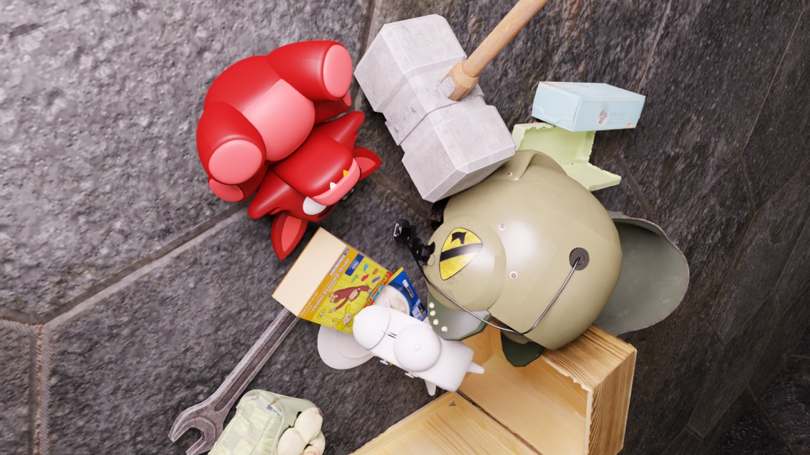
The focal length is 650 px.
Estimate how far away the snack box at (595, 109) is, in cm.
93.7
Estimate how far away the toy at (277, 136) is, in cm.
60.8
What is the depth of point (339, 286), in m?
0.714
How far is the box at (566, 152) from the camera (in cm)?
92.8
